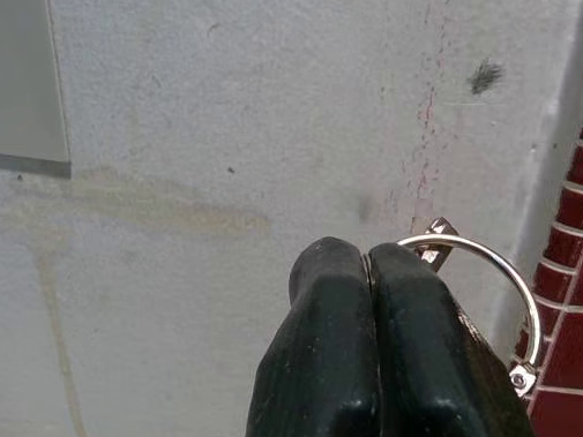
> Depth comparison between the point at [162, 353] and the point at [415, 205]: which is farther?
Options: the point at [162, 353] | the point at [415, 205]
the point at [162, 353]
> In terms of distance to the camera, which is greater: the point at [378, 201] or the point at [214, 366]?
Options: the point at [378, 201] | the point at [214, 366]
the point at [214, 366]
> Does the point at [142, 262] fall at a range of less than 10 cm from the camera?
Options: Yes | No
No
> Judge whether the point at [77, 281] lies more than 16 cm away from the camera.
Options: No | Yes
Yes
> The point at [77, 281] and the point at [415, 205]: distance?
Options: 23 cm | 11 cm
23 cm
